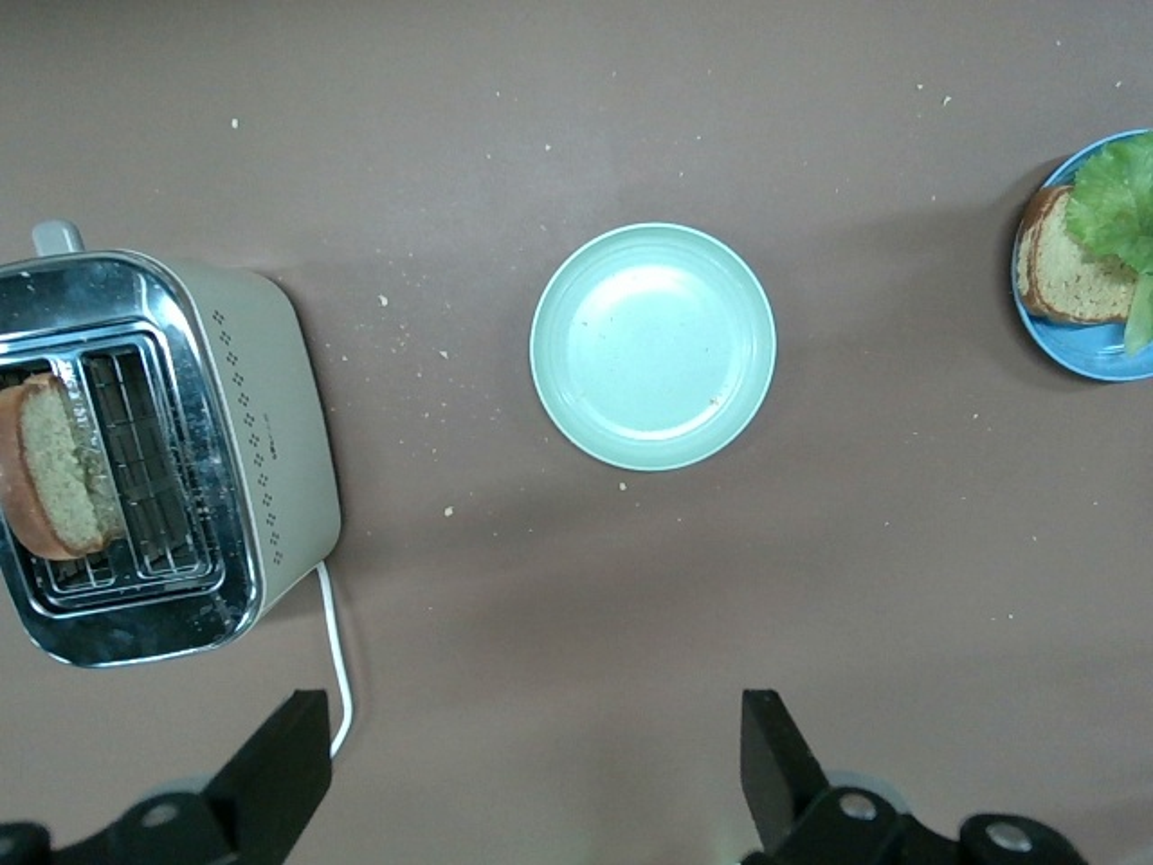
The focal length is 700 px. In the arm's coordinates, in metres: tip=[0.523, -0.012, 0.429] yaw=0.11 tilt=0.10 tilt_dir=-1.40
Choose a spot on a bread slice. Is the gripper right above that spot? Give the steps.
Bread slice: at (62, 514)
Where the gripper would land: (566, 419)
Gap right in the image ≈ -0.281 m
Gap up in the image ≈ -0.017 m
Image right, in the arm's axes = (cos(yaw), sin(yaw)) = (cos(0.11), sin(0.11)) = (0.994, 0.110)
Image up, in the arm's axes = (-sin(yaw), cos(yaw)) = (-0.110, 0.994)
Move = gap right × image right + gap up × image up = -0.281 × (0.994, 0.110) + (-0.017) × (-0.110, 0.994) = (-0.277, -0.048) m
Goal = tip + move = (0.523, -0.012) + (-0.277, -0.048) = (0.246, -0.060) m
Distance to move = √((-0.277)² + (-0.048)²) = 0.281 m
Lined up (within 0.02 m)? 0.281 ≥ 0.02, so no
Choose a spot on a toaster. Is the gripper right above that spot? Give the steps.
Toaster: at (177, 359)
Where the gripper would land: (566, 419)
Gap right in the image ≈ -0.223 m
Gap up in the image ≈ 0.066 m
Image right, in the arm's axes = (cos(yaw), sin(yaw)) = (cos(0.11), sin(0.11)) = (0.994, 0.110)
Image up, in the arm's axes = (-sin(yaw), cos(yaw)) = (-0.110, 0.994)
Move = gap right × image right + gap up × image up = -0.223 × (0.994, 0.110) + 0.066 × (-0.110, 0.994) = (-0.229, 0.041) m
Goal = tip + move = (0.523, -0.012) + (-0.229, 0.041) = (0.294, 0.029) m
Distance to move = √((-0.229)² + 0.041²) = 0.233 m
Lined up (within 0.02 m)? 0.233 ≥ 0.02, so no
